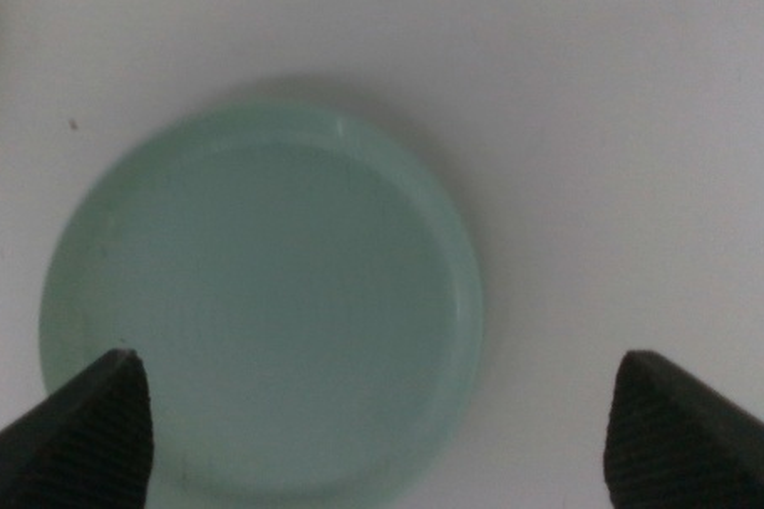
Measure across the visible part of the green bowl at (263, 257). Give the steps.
True size ≈ 18.9 cm
Edges: (42, 305), (481, 305)
Apparent size = 481 − 42 = 439 px
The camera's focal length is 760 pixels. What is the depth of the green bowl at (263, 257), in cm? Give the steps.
Depth = focal length × true size / apparent size = 760 × 18.9 / 439 = 32.7 cm
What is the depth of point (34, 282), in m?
0.345
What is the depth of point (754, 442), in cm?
8.7
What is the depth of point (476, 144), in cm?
32.6
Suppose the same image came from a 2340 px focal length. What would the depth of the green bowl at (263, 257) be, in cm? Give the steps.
Depth = focal length × true size / apparent size = 2340 × 18.9 / 439 = 100.7 cm
